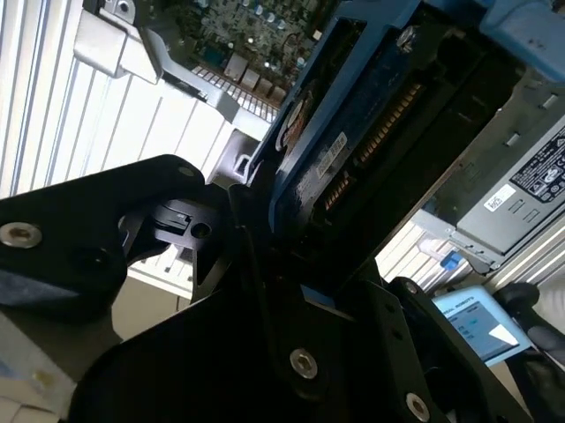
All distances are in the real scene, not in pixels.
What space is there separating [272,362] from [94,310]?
0.114ft

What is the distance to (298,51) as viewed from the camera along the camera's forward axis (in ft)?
1.24

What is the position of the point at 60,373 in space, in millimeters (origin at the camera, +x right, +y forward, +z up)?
(-36, 57, -27)

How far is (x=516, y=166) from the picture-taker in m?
0.29

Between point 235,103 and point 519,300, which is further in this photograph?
point 519,300

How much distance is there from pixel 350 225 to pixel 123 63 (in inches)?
9.03

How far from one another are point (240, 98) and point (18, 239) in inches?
11.51

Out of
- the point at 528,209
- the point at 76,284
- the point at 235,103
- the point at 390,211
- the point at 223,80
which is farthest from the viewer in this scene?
the point at 223,80

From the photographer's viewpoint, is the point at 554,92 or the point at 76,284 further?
the point at 554,92

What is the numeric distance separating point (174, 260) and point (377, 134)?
0.52 meters

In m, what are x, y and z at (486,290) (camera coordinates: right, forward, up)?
(0.332, 0.560, -0.131)

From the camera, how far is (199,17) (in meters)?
0.36

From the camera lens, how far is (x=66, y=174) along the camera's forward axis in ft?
1.58

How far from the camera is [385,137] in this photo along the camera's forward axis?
8.9 centimetres

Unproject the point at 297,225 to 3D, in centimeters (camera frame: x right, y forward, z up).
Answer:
(0.5, 10.7, -0.5)

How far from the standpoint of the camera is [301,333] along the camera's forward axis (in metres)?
0.07

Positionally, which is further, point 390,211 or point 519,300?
point 519,300

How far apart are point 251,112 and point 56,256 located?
222 mm

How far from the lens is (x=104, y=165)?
18.54 inches

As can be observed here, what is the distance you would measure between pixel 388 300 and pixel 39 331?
0.278ft

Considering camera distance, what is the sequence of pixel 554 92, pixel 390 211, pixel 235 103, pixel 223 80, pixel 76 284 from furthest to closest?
pixel 223 80 > pixel 554 92 > pixel 235 103 > pixel 390 211 > pixel 76 284

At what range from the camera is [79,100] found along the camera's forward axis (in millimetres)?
424

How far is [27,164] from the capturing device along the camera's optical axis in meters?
0.47
